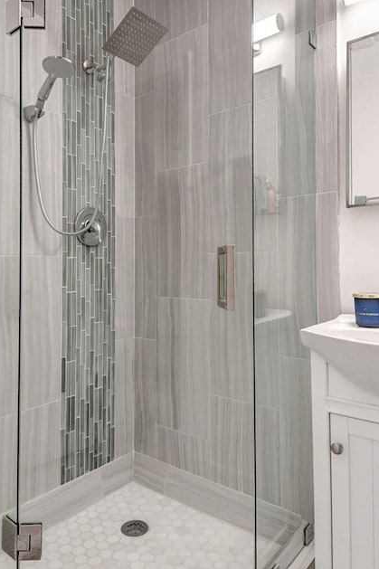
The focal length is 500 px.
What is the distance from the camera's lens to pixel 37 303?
1.52 meters

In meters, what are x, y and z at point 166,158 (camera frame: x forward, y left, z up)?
(1.54, 0.07, 0.40)

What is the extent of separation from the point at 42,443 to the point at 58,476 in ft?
0.39

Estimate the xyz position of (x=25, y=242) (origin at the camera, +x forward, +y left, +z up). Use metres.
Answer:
(1.46, 0.48, 0.12)

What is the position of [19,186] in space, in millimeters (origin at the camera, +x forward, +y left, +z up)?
(1458, 500, 289)

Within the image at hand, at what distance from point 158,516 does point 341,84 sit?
1583mm

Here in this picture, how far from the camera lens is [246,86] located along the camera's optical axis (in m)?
1.45

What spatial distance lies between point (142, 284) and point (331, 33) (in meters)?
1.14

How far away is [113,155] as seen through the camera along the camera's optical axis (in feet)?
5.15

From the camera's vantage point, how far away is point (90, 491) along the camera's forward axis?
1638mm

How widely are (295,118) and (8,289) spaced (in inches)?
42.7

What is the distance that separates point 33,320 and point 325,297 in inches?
39.8

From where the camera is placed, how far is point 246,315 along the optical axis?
59.8 inches

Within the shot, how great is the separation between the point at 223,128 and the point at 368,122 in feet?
1.81

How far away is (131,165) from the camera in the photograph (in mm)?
1566

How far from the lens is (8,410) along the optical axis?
1526 mm

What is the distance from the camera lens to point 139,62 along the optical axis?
150 centimetres

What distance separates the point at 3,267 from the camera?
151 centimetres
